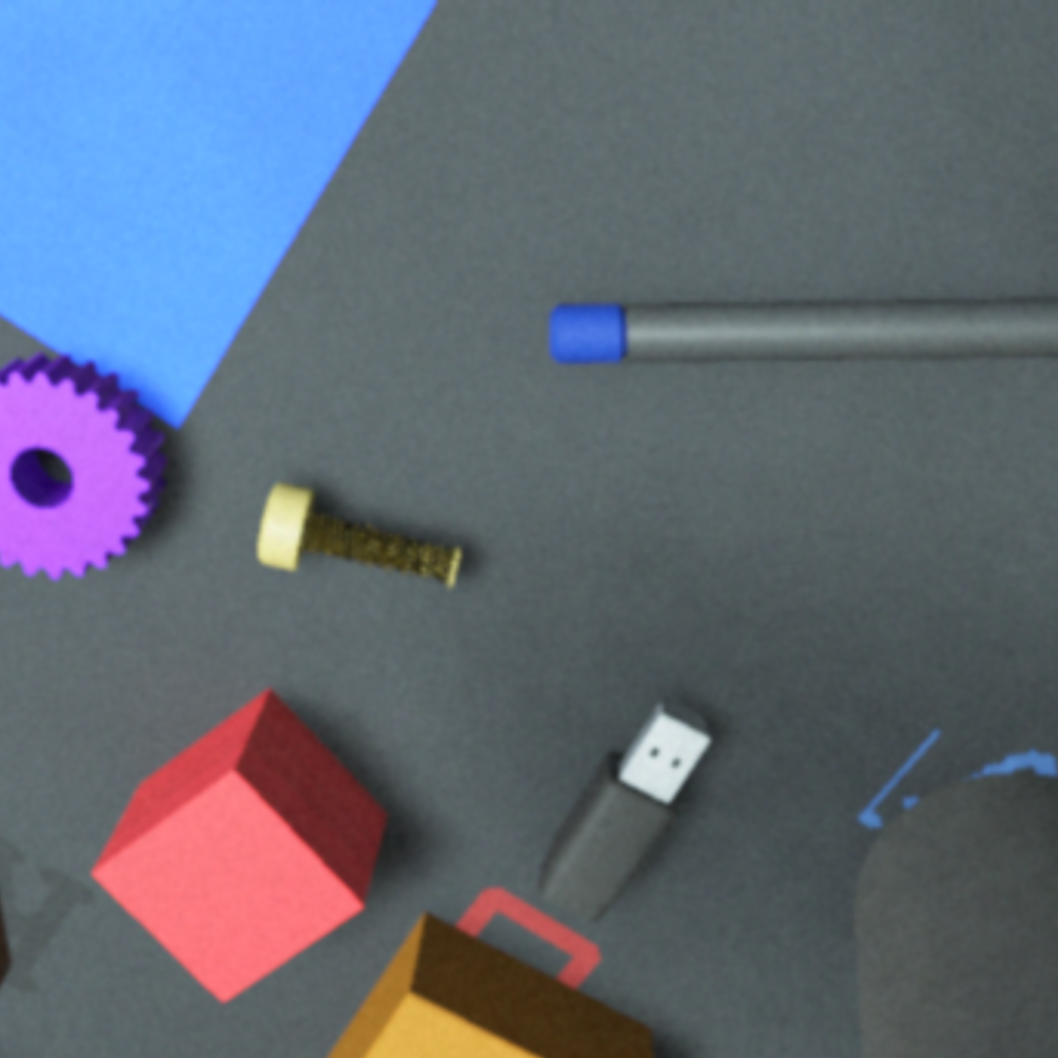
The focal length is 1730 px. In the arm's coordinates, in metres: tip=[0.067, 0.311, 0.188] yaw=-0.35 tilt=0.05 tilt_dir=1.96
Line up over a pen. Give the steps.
Pen: pixel (911, 328)
Where the gripper would land: (596, 489)
Gap right in the image: about 0.041 m
Gap up in the image: about 0.025 m
Image right, in the arm's axes = (cos(yaw), sin(yaw)) = (cos(-0.35), sin(-0.35)) = (0.939, -0.343)
Image up, in the arm's axes = (-sin(yaw), cos(yaw)) = (0.343, 0.939)
Move = gap right * image right + gap up * image up = 0.041 * (0.939, -0.343) + 0.025 * (0.343, 0.939) = (0.047, 0.009) m
New position = tip + move = (0.067, 0.311) + (0.047, 0.009) = (0.114, 0.320) m
Length of the move = sqrt(0.047^2 + 0.009^2) = 0.048 m
Already lined up (within 0.02 m)? 0.048 >= 0.02, so no
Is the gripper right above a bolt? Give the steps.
Bolt: pixel (343, 541)
Where the gripper would land: (596, 489)
Gap right in the image: about -0.035 m
Gap up in the image: about -0.004 m
Image right, in the arm's axes = (cos(yaw), sin(yaw)) = (cos(-0.35), sin(-0.35)) = (0.939, -0.343)
Image up, in the arm's axes = (-sin(yaw), cos(yaw)) = (0.343, 0.939)
Move = gap right * image right + gap up * image up = -0.035 * (0.939, -0.343) + (-0.004) * (0.343, 0.939) = (-0.034, 0.008) m
New position = tip + move = (0.067, 0.311) + (-0.034, 0.008) = (0.033, 0.319) m
Length of the move = sqrt((-0.034)^2 + 0.008^2) = 0.035 m
Lined up (within 0.02 m)? 0.035 >= 0.02, so no
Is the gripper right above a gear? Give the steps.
Gear: pixel (26, 491)
Where the gripper would land: (596, 489)
Gap right in the image: about -0.078 m
Gap up in the image: about 0.003 m
Image right, in the arm's axes = (cos(yaw), sin(yaw)) = (cos(-0.35), sin(-0.35)) = (0.939, -0.343)
Image up, in the arm's axes = (-sin(yaw), cos(yaw)) = (0.343, 0.939)
Move = gap right * image right + gap up * image up = -0.078 * (0.939, -0.343) + 0.003 * (0.343, 0.939) = (-0.072, 0.030) m
New position = tip + move = (0.067, 0.311) + (-0.072, 0.030) = (-0.005, 0.341) m
Length of the move = sqrt((-0.072)^2 + 0.030^2) = 0.078 m
Lined up (within 0.02 m)? 0.078 >= 0.02, so no
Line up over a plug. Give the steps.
Plug: pixel (621, 815)
Where the gripper would land: (596, 489)
Gap right in the image: about 0.004 m
Gap up in the image: about -0.045 m
Image right, in the arm's axes = (cos(yaw), sin(yaw)) = (cos(-0.35), sin(-0.35)) = (0.939, -0.343)
Image up, in the arm's axes = (-sin(yaw), cos(yaw)) = (0.343, 0.939)
Move = gap right * image right + gap up * image up = 0.004 * (0.939, -0.343) + (-0.045) * (0.343, 0.939) = (-0.012, -0.044) m
New position = tip + move = (0.067, 0.311) + (-0.012, -0.044) = (0.055, 0.267) m
Length of the move = sqrt((-0.012)^2 + (-0.044)^2) = 0.046 m
Already lined up (within 0.02 m)? 0.046 >= 0.02, so no
